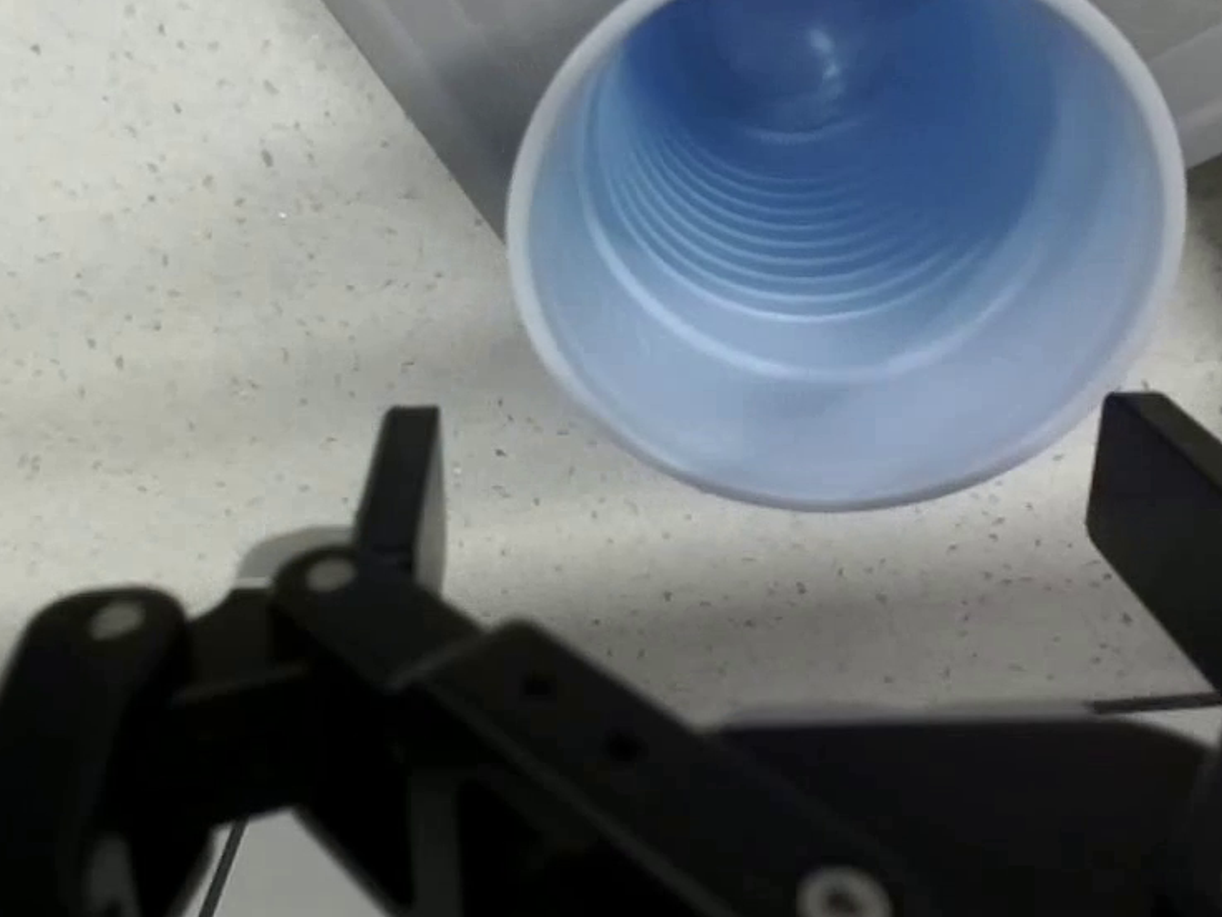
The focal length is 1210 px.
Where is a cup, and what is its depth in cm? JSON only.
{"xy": [848, 292], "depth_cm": 23.3}
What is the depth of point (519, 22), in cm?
28.2
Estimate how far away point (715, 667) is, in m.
0.385
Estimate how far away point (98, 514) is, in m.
0.383
